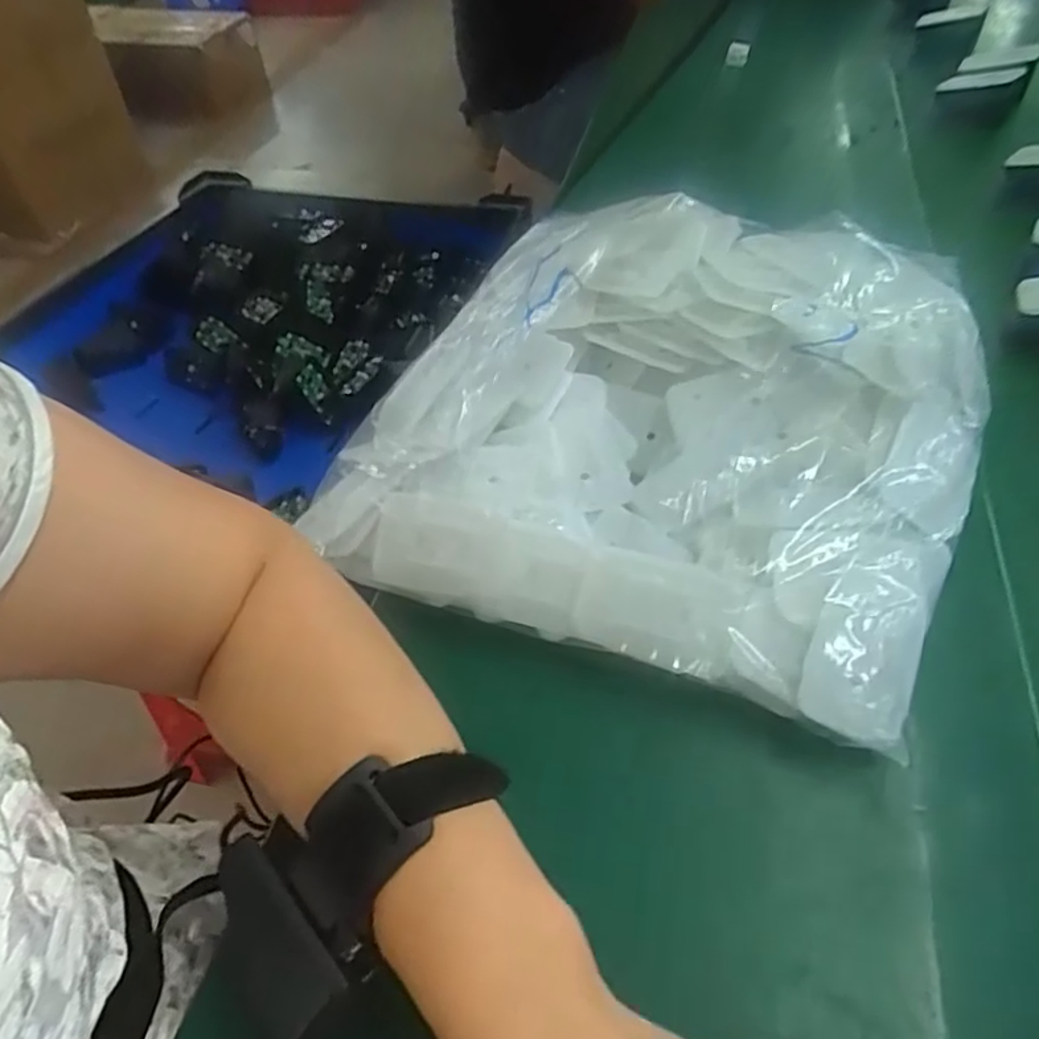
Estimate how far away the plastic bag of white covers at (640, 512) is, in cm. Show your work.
Edges: (341, 447), (925, 640)
Real size ≈ 31.5 cm
Size in pixels = √((925 - 341)² + (640 - 447)²) = 615 px
Focal length ≈ 770 px
Depth = focal length × real size / size in pixels = 770 × 31.5 / 615 = 39.4 cm
